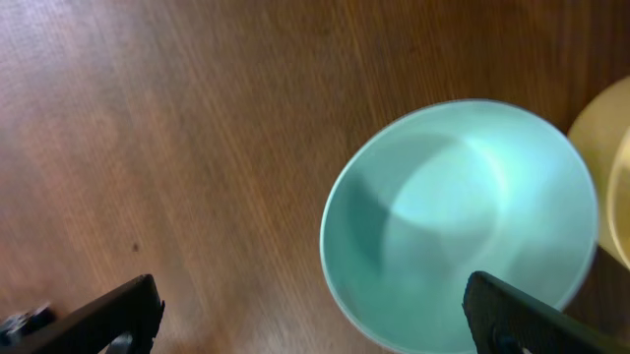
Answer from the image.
How far laterally do the gripper fingers have to travel to be aligned with the bowl at pixel (463,198) in meters? Return JSON. Positive means right. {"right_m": 0.084}
Report the distance the bowl at pixel (463,198) lies ahead of the fingertips along the gripper's heading. Measure in meters. Return JSON. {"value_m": 0.088}
